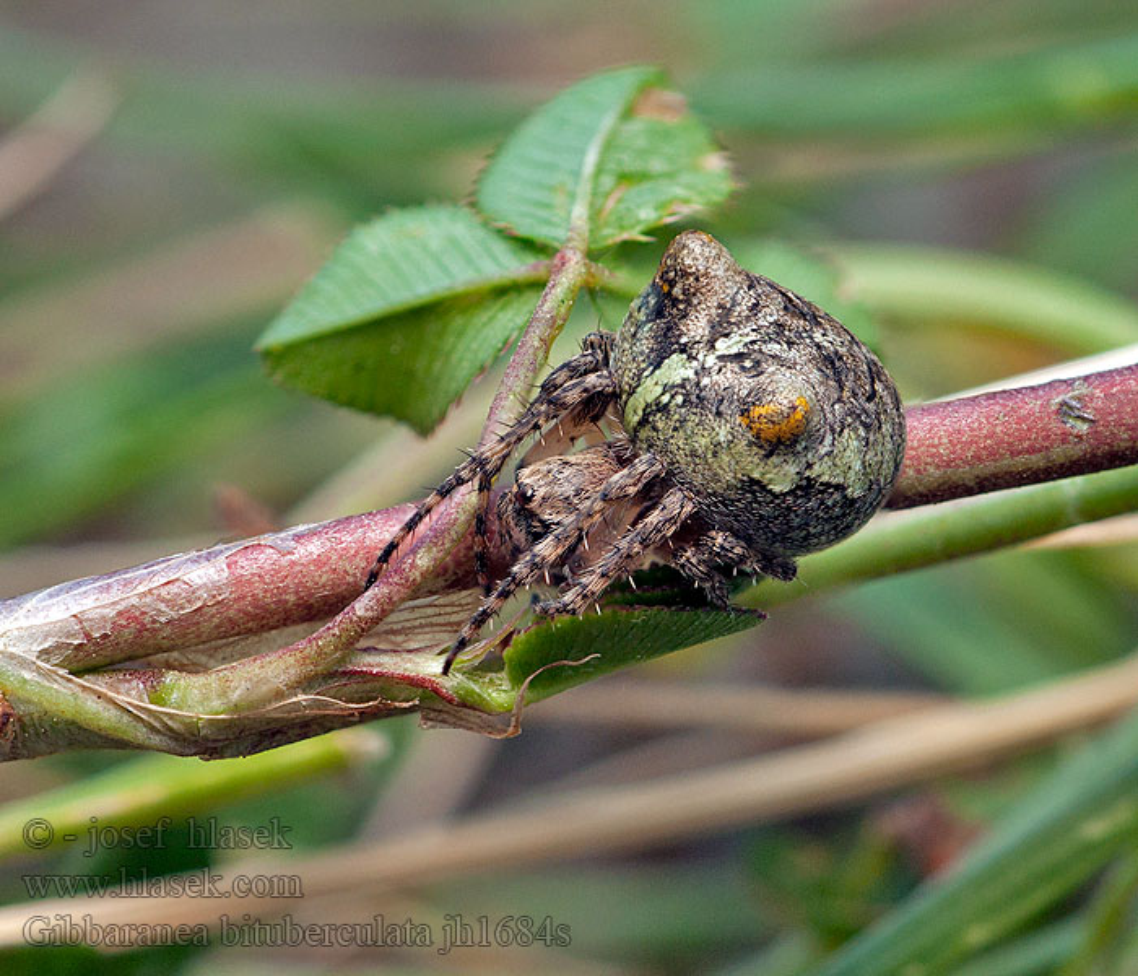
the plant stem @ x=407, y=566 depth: 3 cm
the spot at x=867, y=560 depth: 4 cm
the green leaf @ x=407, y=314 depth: 4 cm
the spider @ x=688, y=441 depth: 4 cm
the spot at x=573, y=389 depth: 4 cm
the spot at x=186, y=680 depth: 3 cm
